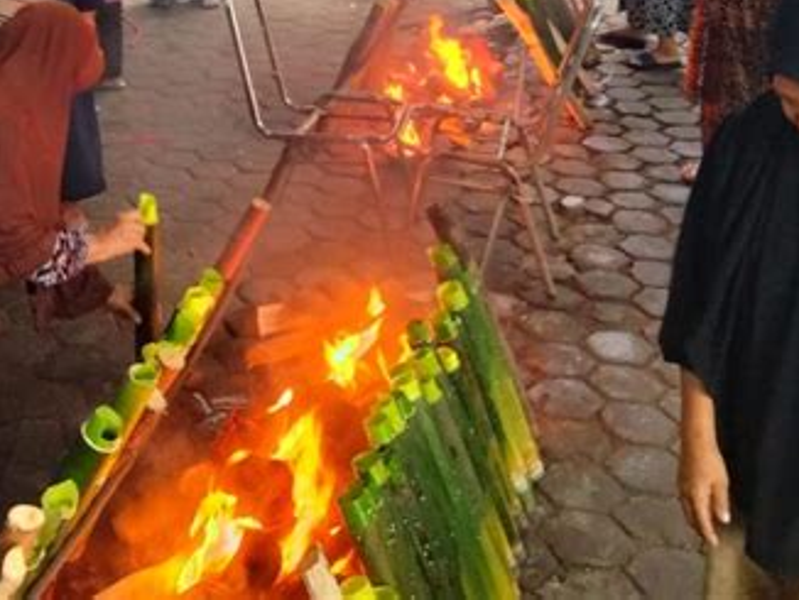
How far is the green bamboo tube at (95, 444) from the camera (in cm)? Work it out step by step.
Opposite edges: (115, 409), (73, 481)
Physical size ≈ 21.9 cm
Size in pixels = √((115 − 73)² + (481 − 409)²) = 83 px
Focal length ≈ 1060 px
Depth = focal length × physical size ÷ size in pixels = 1060 × 21.9 ÷ 83 = 279.7 cm
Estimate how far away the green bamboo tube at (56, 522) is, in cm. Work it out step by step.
Opposite edges: (49, 486), (37, 568)
Physical size ≈ 19.7 cm
Size in pixels = √((49 − 37)² + (568 − 486)²) = 83 px
Depth = focal length × physical size ÷ size in pixels = 1060 × 19.7 ÷ 83 = 251.6 cm
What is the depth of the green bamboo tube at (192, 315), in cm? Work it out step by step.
Opposite edges: (204, 288), (175, 344)
Physical size ≈ 19.8 cm
Size in pixels = √((204 − 175)² + (344 − 288)²) = 63 px
Depth = focal length × physical size ÷ size in pixels = 1060 × 19.8 ÷ 63 = 333.1 cm
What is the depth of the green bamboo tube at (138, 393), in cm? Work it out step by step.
Opposite edges: (153, 364), (124, 432)
Physical size ≈ 20.5 cm
Size in pixels = √((153 − 124)² + (432 − 364)²) = 74 px
Depth = focal length × physical size ÷ size in pixels = 1060 × 20.5 ÷ 74 = 293.6 cm
